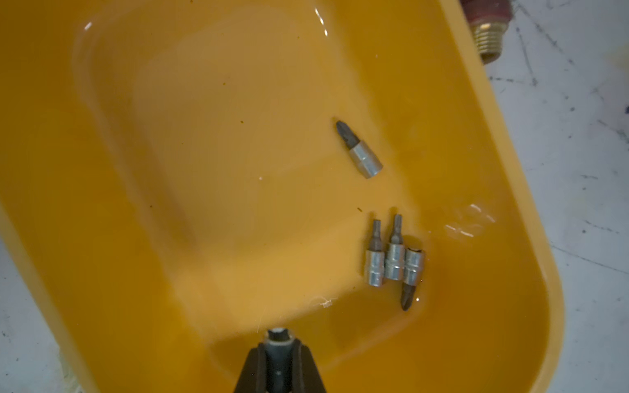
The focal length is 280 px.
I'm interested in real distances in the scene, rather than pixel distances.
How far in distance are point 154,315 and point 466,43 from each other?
16.3 cm

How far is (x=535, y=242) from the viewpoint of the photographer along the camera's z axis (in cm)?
10.4

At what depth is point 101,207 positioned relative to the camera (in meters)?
0.119

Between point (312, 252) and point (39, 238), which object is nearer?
point (39, 238)

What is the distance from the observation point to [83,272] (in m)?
0.096

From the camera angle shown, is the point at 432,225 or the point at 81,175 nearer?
the point at 81,175

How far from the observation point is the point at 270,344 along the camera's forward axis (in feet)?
0.285

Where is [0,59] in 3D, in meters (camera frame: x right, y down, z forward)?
(-0.122, -0.050, 0.093)

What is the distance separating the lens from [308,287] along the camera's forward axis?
0.158 metres

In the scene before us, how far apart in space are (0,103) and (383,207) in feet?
0.574

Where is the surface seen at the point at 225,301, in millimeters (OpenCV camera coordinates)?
(-51, 57, 151)

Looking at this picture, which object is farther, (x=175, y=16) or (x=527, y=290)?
(x=175, y=16)

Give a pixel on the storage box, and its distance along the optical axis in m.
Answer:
[17,138], 0.091 m

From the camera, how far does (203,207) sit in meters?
0.147

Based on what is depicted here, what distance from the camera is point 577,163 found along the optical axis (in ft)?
0.597

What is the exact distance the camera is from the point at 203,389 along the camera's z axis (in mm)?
133

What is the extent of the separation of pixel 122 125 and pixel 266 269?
0.107 metres

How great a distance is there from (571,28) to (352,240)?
16.5cm
